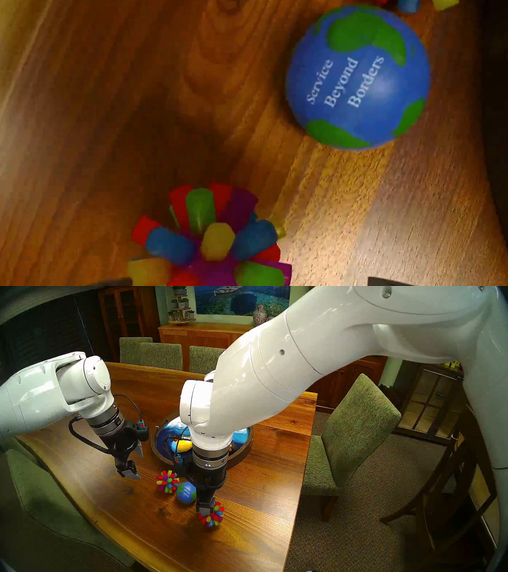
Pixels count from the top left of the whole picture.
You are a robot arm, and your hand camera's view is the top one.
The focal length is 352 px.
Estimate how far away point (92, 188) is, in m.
0.195
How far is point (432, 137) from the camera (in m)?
0.196
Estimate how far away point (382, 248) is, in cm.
20.0
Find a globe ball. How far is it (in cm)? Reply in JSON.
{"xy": [358, 79], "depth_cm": 13.2}
